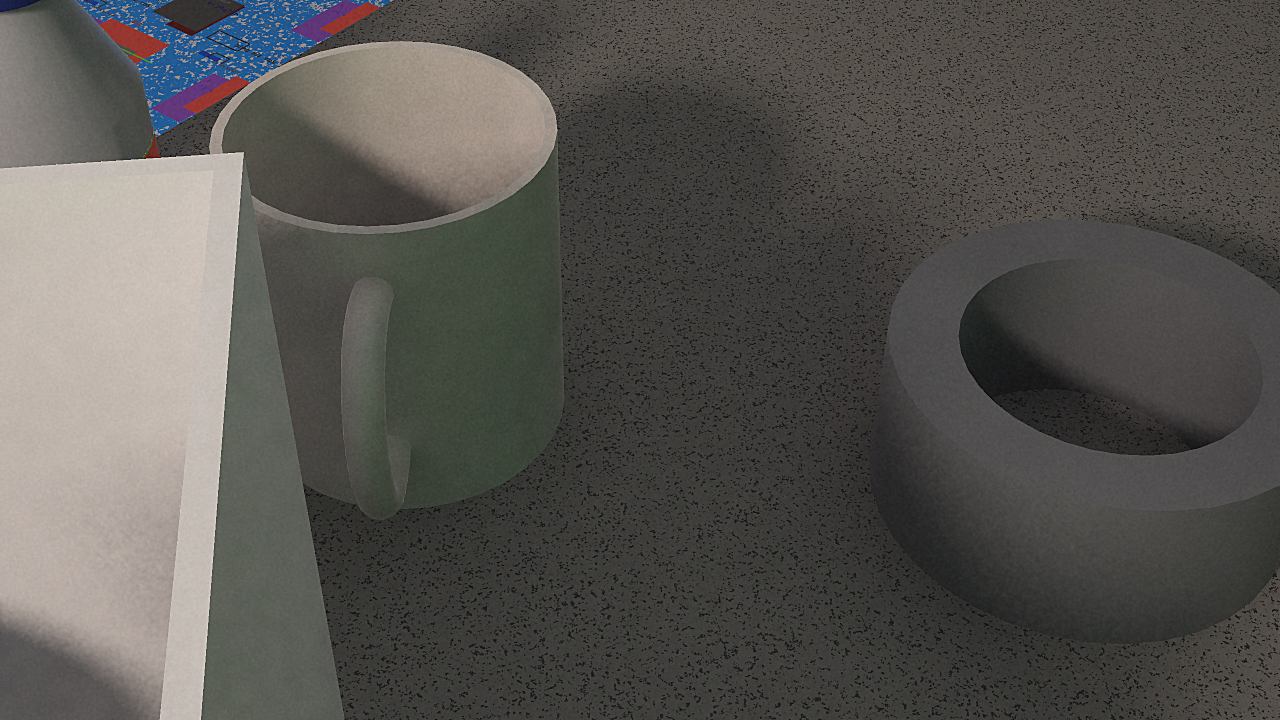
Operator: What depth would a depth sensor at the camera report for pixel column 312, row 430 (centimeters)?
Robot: 42.8 centimetres.
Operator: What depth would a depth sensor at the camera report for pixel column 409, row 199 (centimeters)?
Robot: 47.4 centimetres.
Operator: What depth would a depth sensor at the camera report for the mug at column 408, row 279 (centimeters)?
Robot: 38.9 centimetres.
